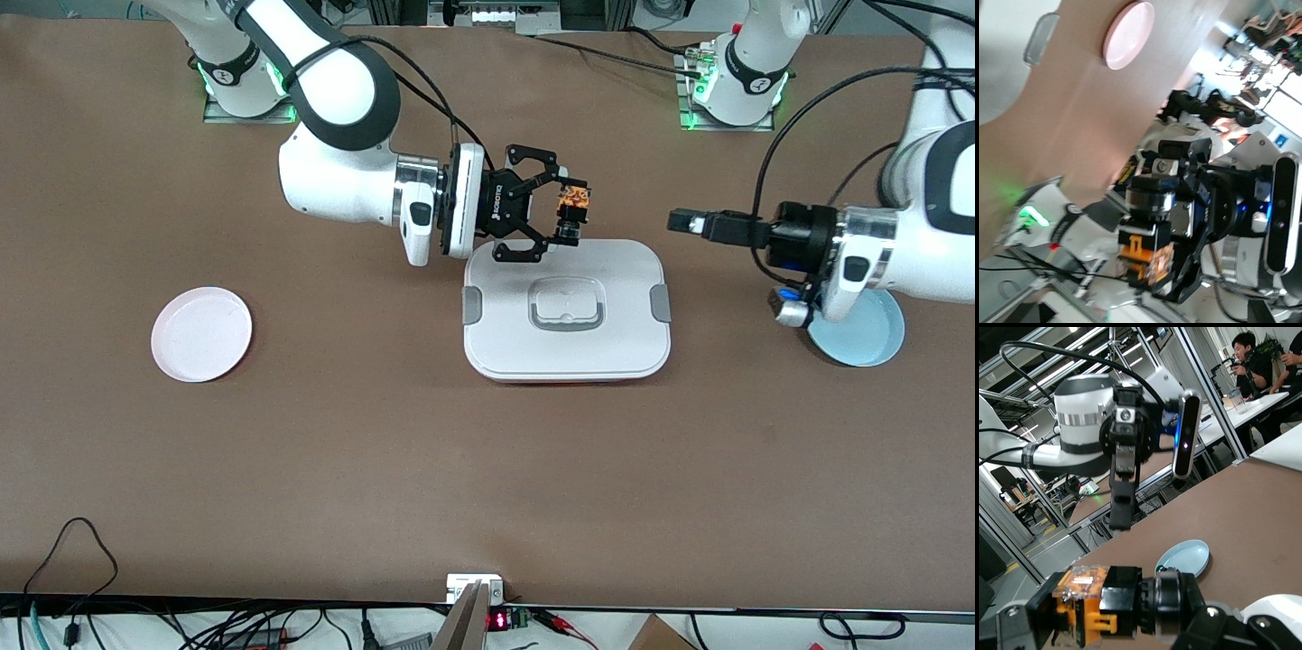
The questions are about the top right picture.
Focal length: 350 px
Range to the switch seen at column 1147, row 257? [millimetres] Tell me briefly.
246 mm.
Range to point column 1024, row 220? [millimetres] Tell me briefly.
1036 mm.
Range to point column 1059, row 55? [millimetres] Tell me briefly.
732 mm.
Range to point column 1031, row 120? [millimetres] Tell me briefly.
801 mm.
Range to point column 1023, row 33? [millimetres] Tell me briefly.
396 mm.
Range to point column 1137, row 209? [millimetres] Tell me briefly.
249 mm.
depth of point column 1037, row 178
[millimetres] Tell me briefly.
I'd say 1013 mm.
